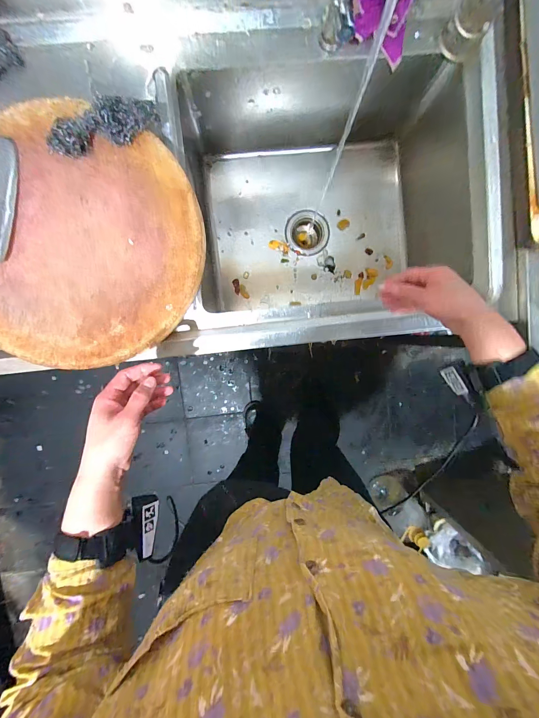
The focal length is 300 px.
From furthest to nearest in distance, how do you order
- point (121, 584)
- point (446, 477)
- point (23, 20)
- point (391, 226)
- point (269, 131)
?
point (446, 477) → point (391, 226) → point (269, 131) → point (23, 20) → point (121, 584)

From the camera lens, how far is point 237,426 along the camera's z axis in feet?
4.405

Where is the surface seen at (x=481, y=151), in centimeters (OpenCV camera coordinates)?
(38.1, -37.3, 53.5)

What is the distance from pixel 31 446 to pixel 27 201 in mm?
1304

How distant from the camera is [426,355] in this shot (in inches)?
51.06

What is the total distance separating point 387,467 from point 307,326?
111.4 centimetres

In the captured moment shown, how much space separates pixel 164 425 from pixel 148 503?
101.9cm

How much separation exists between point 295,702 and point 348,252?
2.634 feet

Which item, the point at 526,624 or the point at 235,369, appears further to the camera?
the point at 235,369

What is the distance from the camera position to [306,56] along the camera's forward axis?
529 millimetres

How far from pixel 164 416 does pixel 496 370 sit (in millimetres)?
1239

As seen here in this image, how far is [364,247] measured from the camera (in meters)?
0.785

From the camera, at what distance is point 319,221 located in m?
0.768

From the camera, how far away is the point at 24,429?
134.0cm

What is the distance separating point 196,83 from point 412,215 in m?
0.535

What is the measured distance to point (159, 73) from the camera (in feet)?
1.645

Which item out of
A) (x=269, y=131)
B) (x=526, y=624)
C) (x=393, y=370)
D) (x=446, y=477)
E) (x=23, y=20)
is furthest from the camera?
(x=393, y=370)

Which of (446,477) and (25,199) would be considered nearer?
(25,199)

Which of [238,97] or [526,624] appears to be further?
[238,97]

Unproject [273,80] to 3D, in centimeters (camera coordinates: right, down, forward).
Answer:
(0.8, -52.2, 55.8)

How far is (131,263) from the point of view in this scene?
0.488 meters

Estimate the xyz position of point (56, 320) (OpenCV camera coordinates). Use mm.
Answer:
(-351, -64, 490)

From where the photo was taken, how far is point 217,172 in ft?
2.419
